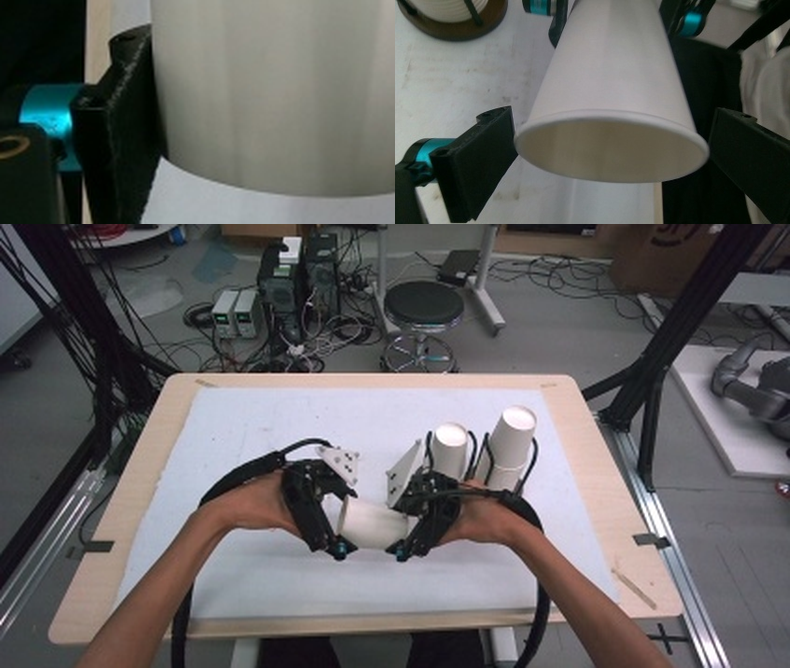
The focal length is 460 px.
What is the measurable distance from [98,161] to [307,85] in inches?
1.47

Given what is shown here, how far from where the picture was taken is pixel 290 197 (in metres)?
0.200

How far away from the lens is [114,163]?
0.265 feet

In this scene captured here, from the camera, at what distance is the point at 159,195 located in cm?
20.9

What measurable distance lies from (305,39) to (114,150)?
0.121ft

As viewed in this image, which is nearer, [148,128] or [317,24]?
[317,24]

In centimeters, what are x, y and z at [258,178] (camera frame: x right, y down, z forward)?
(1.1, 1.2, 8.2)

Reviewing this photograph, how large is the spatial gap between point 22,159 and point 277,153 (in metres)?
0.040

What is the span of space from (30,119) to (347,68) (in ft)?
0.179

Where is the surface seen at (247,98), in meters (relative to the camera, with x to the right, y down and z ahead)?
(0.009, -0.002, 0.077)

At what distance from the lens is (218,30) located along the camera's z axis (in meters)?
0.075

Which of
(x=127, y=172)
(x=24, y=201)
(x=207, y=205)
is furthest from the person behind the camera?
(x=207, y=205)

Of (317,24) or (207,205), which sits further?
(207,205)

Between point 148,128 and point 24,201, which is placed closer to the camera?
point 24,201

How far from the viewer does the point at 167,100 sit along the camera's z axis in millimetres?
91

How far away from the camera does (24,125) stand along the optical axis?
81mm

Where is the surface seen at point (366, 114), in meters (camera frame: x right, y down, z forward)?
(0.029, 0.001, 0.075)

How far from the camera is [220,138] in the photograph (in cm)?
8.3

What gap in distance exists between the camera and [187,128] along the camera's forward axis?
88 mm

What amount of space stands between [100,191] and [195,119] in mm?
20

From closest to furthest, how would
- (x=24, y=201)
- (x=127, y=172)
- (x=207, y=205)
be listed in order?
(x=24, y=201) < (x=127, y=172) < (x=207, y=205)

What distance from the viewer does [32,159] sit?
0.238ft

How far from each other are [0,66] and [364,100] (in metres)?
0.354
